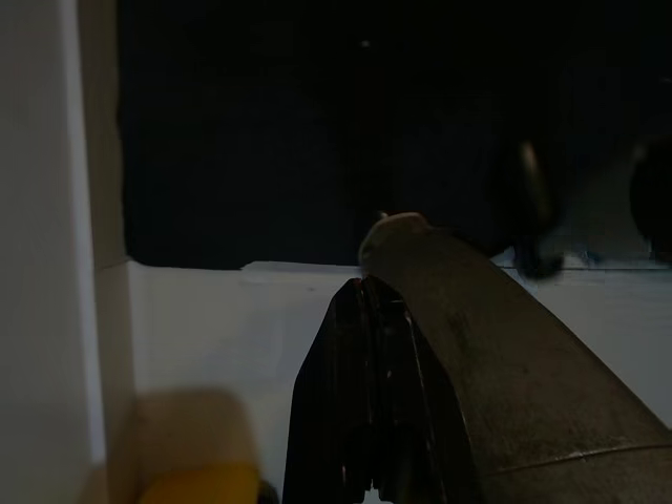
**Hey, which is nearer the camera, point (90, 476) or point (183, 343)?**
It's point (90, 476).

**how far apart point (90, 476) and point (515, 464)
A rough figure will do.**
0.54 metres or so.

**Say which is more distant from the camera: point (515, 464) or point (463, 206).**
Looks like point (463, 206).

**What is the distance between the camera and point (246, 180)? A rough figure will do.**
I'd say 0.52 metres.

**Find the depth of point (376, 311). A rough figure will do.**
Somewhere near 0.09 metres.

